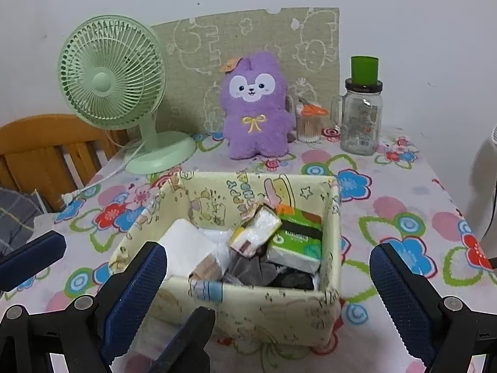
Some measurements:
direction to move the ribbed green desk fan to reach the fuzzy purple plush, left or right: right
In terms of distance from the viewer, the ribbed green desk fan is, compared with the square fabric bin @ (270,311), farther.
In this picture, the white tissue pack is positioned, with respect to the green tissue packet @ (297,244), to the left.
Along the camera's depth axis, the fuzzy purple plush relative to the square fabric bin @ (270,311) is farther.
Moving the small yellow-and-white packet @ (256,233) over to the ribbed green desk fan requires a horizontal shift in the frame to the left.
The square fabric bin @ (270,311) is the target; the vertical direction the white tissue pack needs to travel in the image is down.
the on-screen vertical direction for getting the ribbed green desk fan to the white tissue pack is down
